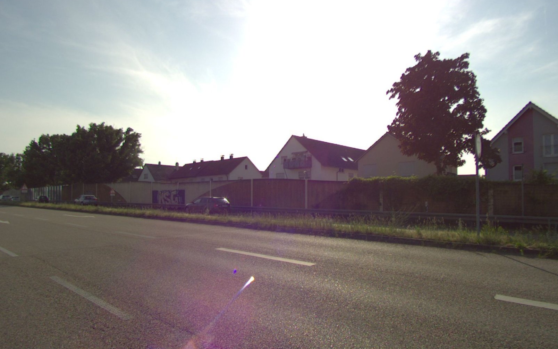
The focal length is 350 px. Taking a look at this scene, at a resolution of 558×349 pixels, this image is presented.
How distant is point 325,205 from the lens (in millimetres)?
25340

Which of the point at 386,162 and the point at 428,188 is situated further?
the point at 386,162

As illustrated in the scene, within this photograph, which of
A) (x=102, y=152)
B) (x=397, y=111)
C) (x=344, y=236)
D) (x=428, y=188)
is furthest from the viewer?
(x=102, y=152)

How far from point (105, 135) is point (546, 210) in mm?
66517

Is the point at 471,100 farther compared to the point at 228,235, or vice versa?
the point at 471,100

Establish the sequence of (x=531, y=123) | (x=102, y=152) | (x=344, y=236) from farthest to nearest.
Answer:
(x=102, y=152)
(x=531, y=123)
(x=344, y=236)

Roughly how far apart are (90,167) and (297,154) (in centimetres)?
3657

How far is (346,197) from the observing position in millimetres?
24237

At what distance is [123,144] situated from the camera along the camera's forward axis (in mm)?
66445

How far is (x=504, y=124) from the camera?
36265mm

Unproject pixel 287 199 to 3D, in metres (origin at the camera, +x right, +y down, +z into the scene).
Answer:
(0.66, 1.97, 27.72)

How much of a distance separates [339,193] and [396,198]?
4.18m

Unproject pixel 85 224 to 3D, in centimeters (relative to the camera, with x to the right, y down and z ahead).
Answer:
(-864, 218, 1499)

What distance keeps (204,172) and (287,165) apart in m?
24.2

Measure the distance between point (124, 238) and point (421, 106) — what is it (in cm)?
1947

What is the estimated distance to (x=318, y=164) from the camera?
51.7 meters

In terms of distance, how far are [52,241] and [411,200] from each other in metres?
18.6

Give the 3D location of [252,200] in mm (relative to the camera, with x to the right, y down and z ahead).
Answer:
(-2335, 2263, 30260)

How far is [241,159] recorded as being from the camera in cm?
6788

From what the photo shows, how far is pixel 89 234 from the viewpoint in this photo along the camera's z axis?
1129 centimetres

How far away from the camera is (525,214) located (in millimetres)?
17678

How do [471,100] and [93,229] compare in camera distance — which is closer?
[93,229]

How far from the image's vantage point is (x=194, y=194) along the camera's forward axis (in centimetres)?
3624
